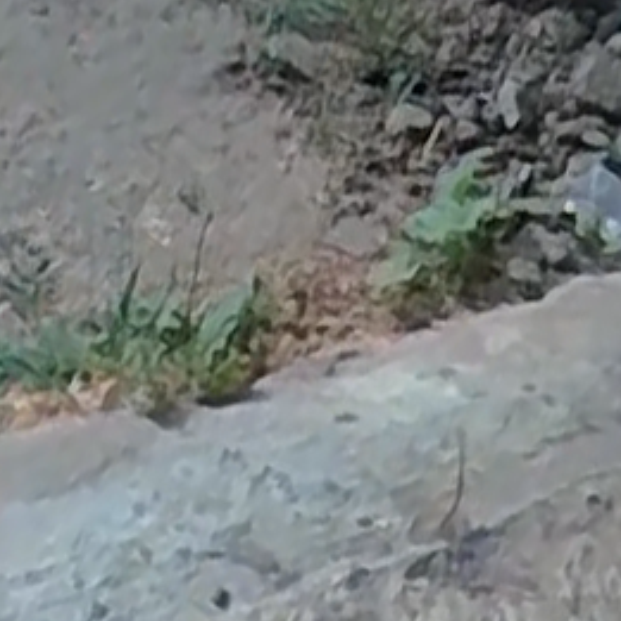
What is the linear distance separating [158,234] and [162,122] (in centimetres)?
13.2

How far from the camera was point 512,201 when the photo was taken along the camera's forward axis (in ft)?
3.65

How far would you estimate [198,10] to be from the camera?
4.166ft

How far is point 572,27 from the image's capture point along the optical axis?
4.166 ft

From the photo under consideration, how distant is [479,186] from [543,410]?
37.6 centimetres

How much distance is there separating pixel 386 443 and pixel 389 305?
0.24 meters

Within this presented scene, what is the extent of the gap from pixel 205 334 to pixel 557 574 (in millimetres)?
317

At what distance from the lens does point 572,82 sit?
4.022 feet

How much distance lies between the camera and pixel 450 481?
0.73 metres

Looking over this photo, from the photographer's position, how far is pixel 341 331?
0.97 metres

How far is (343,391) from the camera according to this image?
815 millimetres

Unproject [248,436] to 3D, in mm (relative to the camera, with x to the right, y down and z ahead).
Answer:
(-33, 69, 787)

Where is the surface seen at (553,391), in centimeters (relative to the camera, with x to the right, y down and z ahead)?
(13.4, 4.4, 78.3)

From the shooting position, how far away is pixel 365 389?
0.81 m

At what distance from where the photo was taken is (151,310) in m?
0.97

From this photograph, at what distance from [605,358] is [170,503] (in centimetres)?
25.6

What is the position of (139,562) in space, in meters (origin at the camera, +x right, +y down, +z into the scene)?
(-0.083, 0.122, 0.702)

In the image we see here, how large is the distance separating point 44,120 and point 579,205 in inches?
16.86
